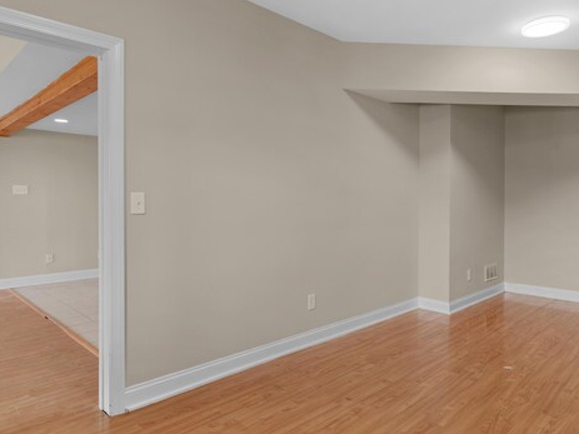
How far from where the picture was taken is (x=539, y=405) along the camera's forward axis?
245cm

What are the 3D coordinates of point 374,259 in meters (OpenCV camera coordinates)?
(0.81, 0.40, 4.01)

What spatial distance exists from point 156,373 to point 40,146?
5.03 metres

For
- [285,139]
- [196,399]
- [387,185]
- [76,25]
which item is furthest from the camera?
[387,185]

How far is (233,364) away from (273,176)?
1333 millimetres

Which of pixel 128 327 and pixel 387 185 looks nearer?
pixel 128 327

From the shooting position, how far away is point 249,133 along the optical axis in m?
2.93

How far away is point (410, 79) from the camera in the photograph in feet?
11.8

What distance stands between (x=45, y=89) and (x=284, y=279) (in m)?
2.96

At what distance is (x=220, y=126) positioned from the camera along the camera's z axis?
2759 millimetres

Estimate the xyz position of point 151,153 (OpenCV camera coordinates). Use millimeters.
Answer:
(-795, -371, 2444)

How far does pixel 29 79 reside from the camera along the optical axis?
148 inches

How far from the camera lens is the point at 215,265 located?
9.09ft

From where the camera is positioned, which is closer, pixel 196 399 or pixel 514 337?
pixel 196 399

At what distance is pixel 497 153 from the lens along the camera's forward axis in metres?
5.06

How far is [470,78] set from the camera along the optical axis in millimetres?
3600

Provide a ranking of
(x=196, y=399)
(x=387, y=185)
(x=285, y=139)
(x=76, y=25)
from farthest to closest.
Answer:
1. (x=387, y=185)
2. (x=285, y=139)
3. (x=196, y=399)
4. (x=76, y=25)

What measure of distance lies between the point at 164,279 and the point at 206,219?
455mm

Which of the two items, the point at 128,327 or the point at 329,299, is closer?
the point at 128,327

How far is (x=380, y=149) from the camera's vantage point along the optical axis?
4009 mm

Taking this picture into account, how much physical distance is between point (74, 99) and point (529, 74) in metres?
4.09

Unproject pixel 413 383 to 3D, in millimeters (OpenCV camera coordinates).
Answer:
(804, 1076, 2752)

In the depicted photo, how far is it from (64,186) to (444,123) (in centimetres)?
548
